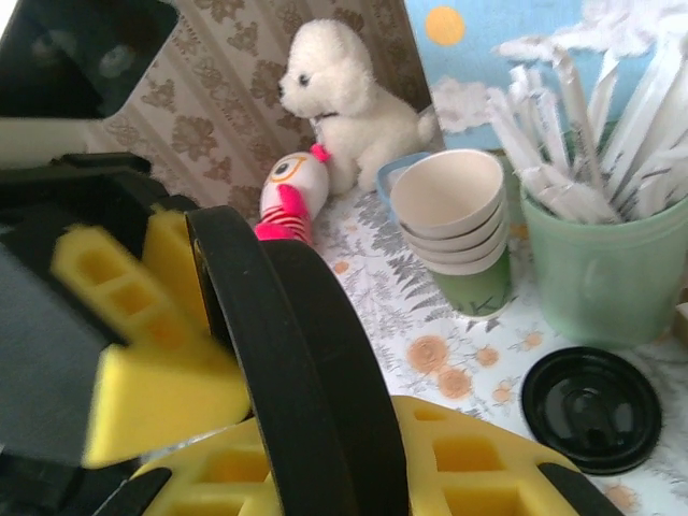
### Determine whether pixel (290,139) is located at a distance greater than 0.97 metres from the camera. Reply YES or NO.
NO

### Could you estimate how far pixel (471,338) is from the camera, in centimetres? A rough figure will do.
About 41 centimetres from the camera.

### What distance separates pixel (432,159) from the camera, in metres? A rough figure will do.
Estimated at 0.36 metres.

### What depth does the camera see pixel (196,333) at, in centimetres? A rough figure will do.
The depth is 11 centimetres.

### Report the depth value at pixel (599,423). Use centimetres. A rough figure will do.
The depth is 30 centimetres.

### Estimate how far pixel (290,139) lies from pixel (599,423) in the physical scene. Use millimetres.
Close to 574 millimetres.

